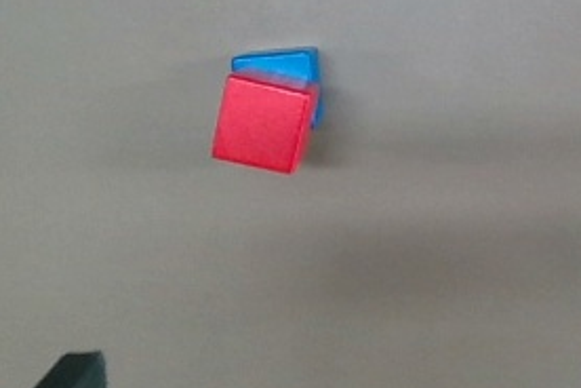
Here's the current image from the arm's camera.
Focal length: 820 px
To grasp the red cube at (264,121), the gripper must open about 51mm.
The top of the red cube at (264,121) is 98mm above the table.
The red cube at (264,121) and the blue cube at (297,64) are 63mm apart.
